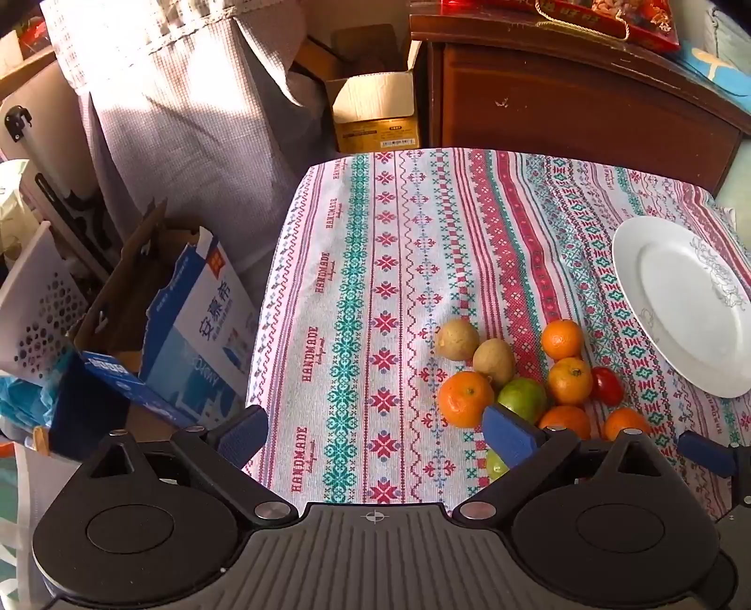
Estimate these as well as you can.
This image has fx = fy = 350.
Q: Imagine wiping the image blank with a sideways stroke beginning at the left border. Does the cardboard box at pixel x=163, y=333 vanish ahead of the centre point?
A: Yes
Q: With columns numbered from the right edge, is the column shift that would bring the cardboard box at pixel x=163, y=333 to the centre negative or positive?
A: Negative
